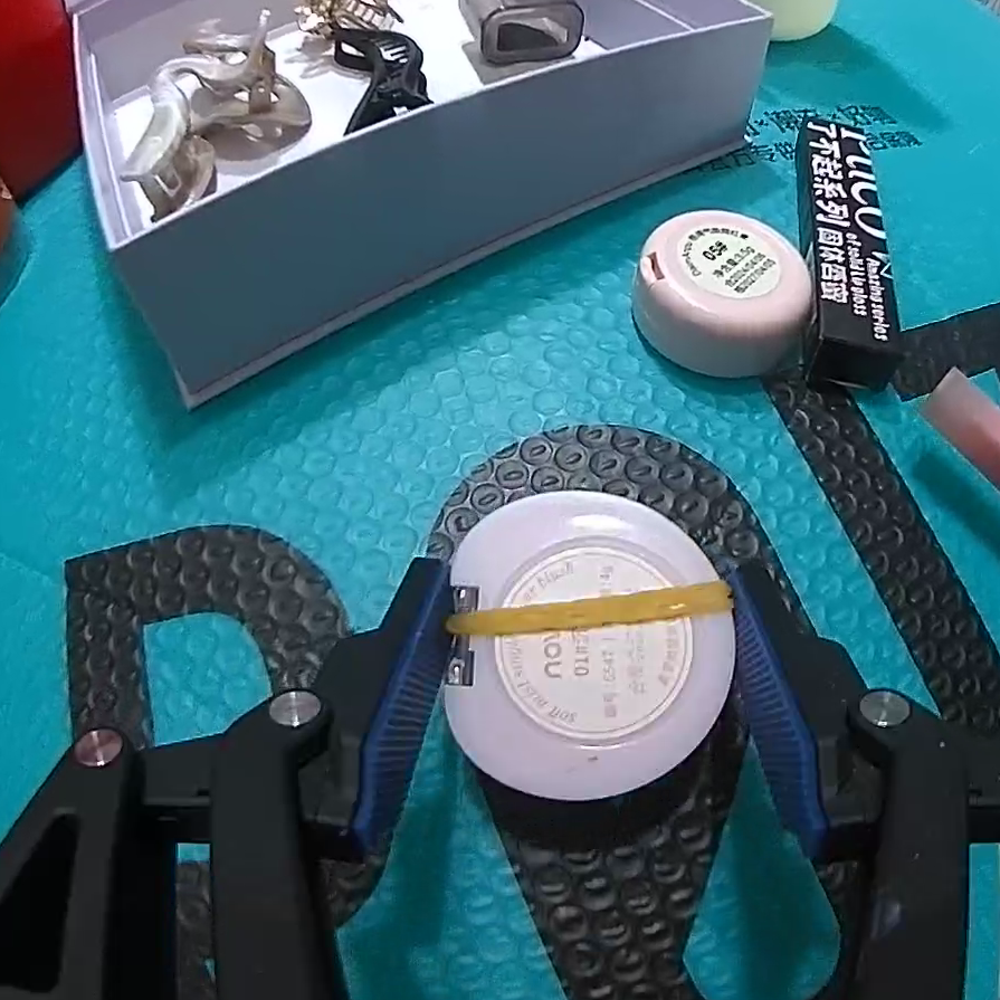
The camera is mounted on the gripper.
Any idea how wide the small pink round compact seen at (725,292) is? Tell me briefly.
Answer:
About 4.8 cm, judging by the image.
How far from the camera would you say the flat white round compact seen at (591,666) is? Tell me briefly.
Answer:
Maybe 10.6 cm.
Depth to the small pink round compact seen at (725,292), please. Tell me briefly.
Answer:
17.3 cm from the camera.
